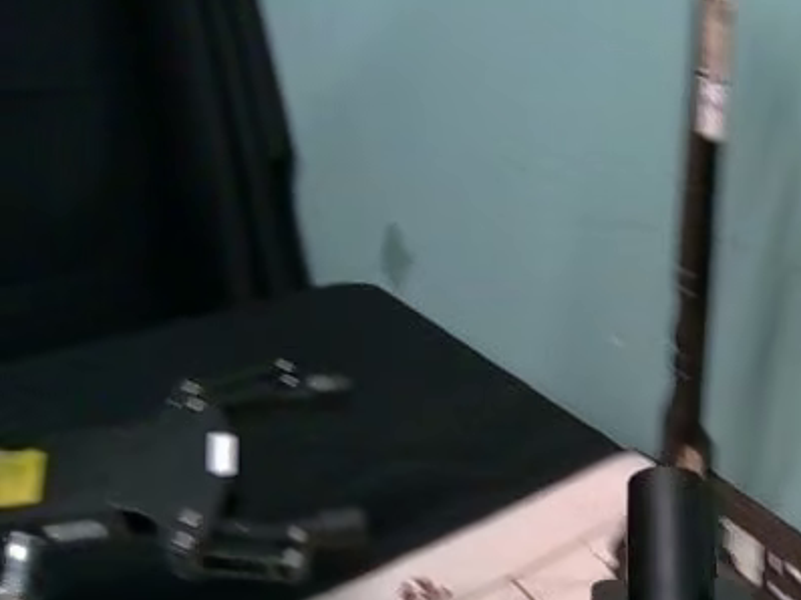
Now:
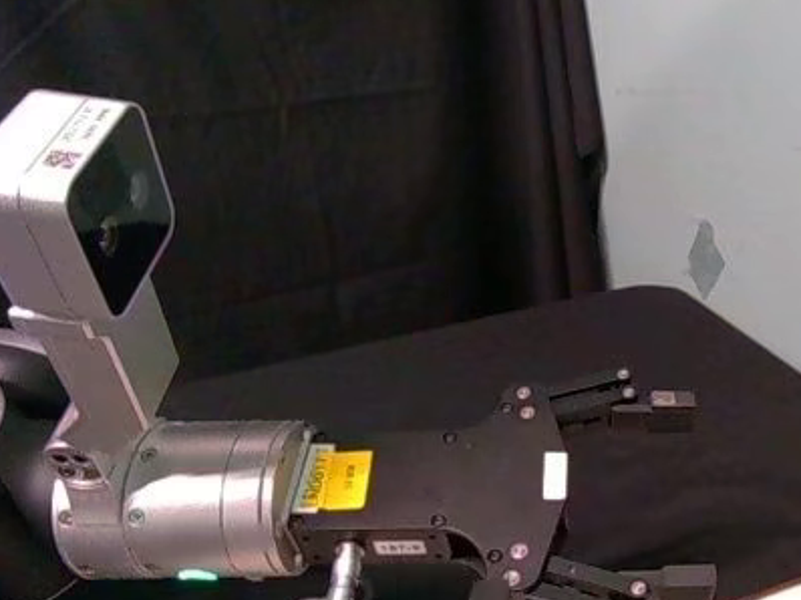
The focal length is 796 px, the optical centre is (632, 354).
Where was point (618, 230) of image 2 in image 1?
[315, 230]
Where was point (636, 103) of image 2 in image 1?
[321, 109]
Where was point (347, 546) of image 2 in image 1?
[16, 535]
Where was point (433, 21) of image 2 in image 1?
[90, 16]
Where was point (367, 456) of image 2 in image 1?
[39, 456]
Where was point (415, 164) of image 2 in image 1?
[82, 166]
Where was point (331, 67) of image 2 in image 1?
out of view
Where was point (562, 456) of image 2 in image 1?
[227, 436]
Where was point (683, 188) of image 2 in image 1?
[371, 191]
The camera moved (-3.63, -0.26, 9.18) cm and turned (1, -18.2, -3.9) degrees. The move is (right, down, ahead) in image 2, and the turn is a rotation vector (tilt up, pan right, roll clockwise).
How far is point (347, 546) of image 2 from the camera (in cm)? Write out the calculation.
Same point in image 1: (16, 535)
Lens distortion: too large to triangulate
Depth by eye ≈ 27.3 cm
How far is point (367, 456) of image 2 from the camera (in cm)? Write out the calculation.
Same point in image 1: (39, 456)
Lens distortion: too large to triangulate
Depth by eye ≈ 28.8 cm
